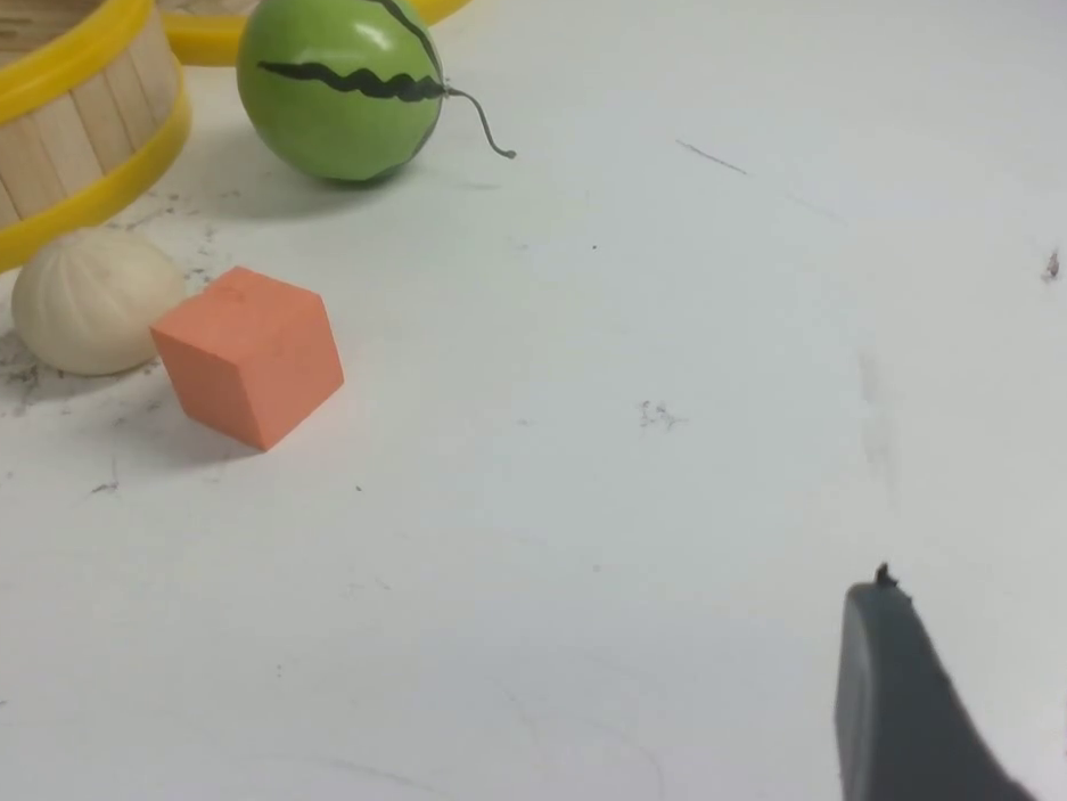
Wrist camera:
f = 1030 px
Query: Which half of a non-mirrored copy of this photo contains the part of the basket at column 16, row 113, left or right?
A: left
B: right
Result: A
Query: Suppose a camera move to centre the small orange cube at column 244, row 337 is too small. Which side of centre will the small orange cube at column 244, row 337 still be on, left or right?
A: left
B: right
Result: A
